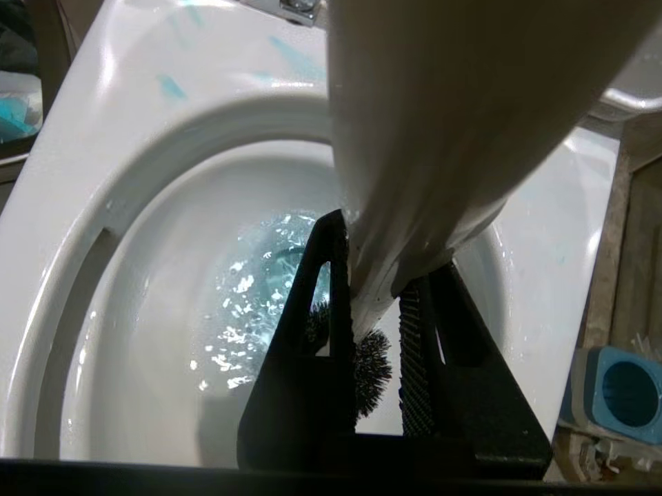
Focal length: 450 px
| the surface at (136,289) distance from lens | 14 in. |
| the surface at (272,130) depth (from camera) | 14 in. |
| more remote of the surface at (222,147) and the surface at (490,419) | The surface at (222,147). |
| range to the surface at (609,260) | 29 in. |
| dist the surface at (272,130) to the surface at (136,289) | 7 in. |
